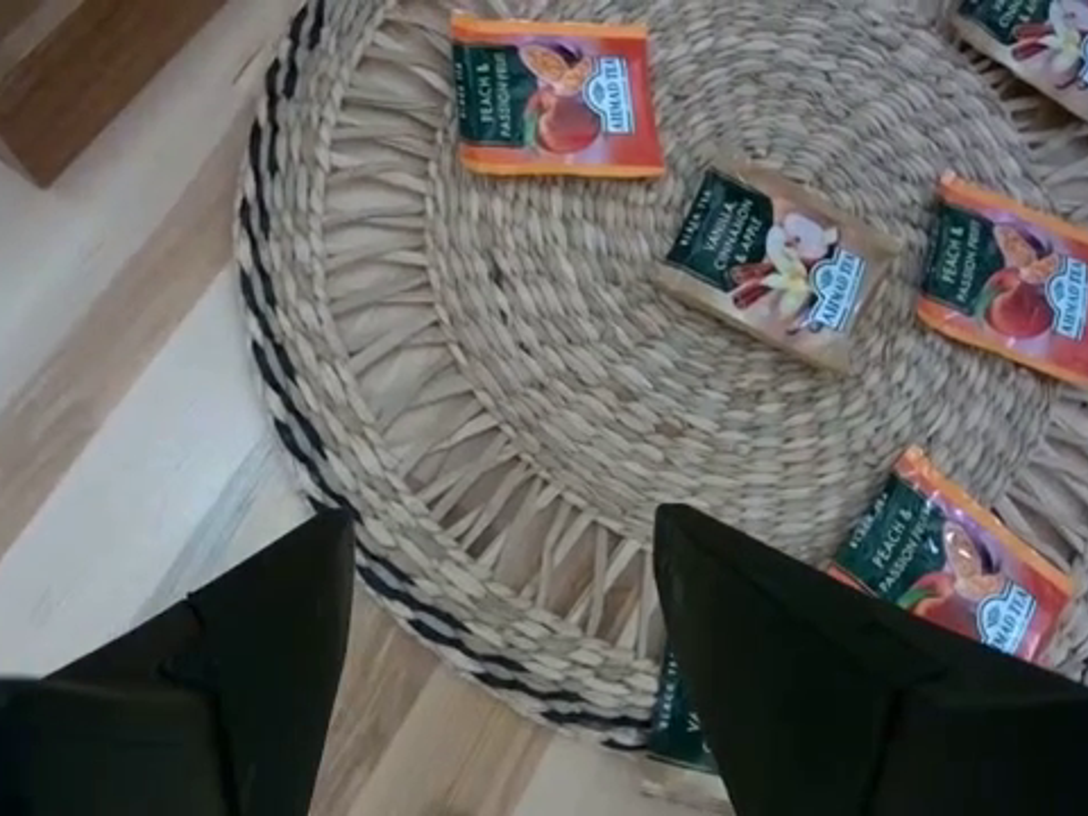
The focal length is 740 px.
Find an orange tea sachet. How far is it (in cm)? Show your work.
Location: (556, 109)
Endpoints: (457, 93), (649, 98)
Span in pixels = sqrt((649 - 457)^2 + (98 - 93)^2) = 192 px
True span: about 7.1 cm
Distance from the camera = focal length * true span / span in pixels = 740 * 7.1 / 192 = 27.4 cm
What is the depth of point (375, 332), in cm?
24.6
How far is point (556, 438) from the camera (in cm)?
24.6
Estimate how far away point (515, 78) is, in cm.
26.3
